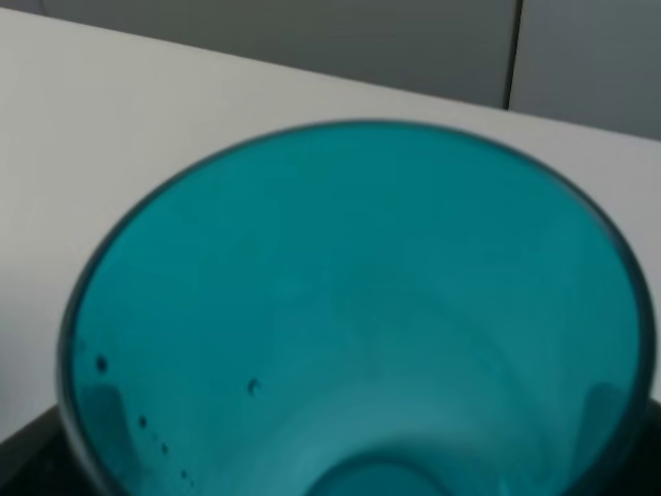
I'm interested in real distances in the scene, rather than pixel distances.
Measured point to point, the spot at pixel (35,115) and the spot at pixel (19,182) are four centimetres apart.
The distance of the spot at pixel (154,173) from the spot at pixel (86,127) is about five centimetres.
The picture puts the spot at pixel (154,173) at a depth of twenty-five centimetres.
